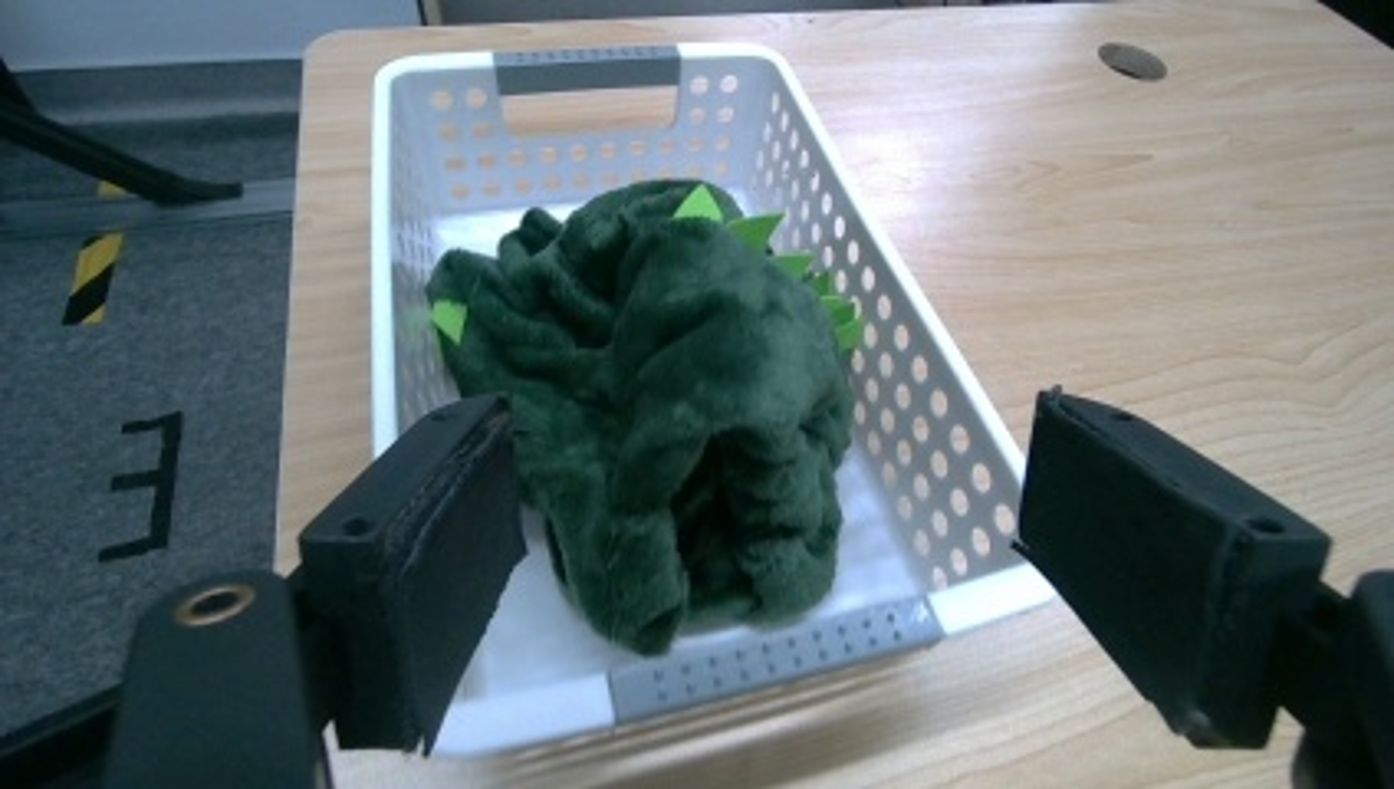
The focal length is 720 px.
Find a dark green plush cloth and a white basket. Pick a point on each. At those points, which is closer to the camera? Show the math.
Dark green plush cloth: at (655, 343), depth ≈ 21.3 cm
White basket: at (932, 570), depth ≈ 24.6 cm
Compare the depths: 21.3 < 24.6
Answer: dark green plush cloth
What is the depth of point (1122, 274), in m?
0.371
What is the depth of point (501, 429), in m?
0.091
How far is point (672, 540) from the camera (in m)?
0.193
